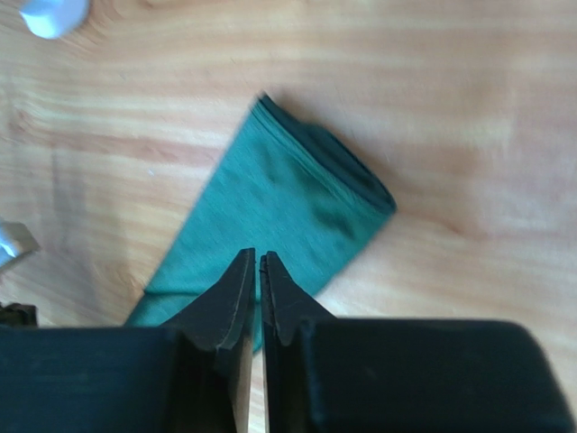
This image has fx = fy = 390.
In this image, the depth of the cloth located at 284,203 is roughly 20.3 cm.
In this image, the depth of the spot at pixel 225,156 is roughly 21.4 cm.
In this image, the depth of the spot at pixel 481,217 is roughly 17.8 cm.
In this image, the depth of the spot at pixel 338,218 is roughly 19.2 cm.
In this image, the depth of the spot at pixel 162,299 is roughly 25.2 cm.
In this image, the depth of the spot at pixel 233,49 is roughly 21.0 cm.
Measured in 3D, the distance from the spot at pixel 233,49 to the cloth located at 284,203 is 8.9 cm.
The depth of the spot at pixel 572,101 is 15.6 cm.
